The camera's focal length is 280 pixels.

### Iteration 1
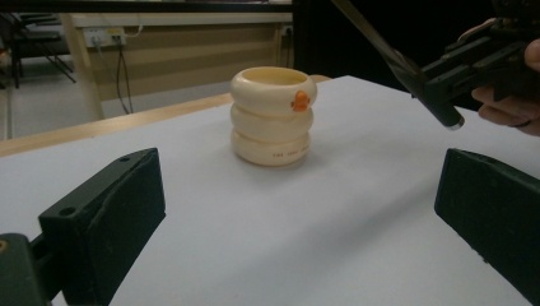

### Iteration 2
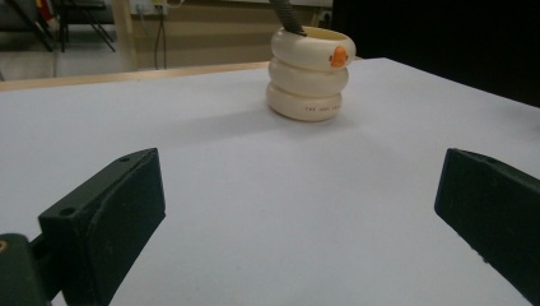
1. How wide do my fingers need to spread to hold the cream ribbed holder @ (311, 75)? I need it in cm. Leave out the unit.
9.7
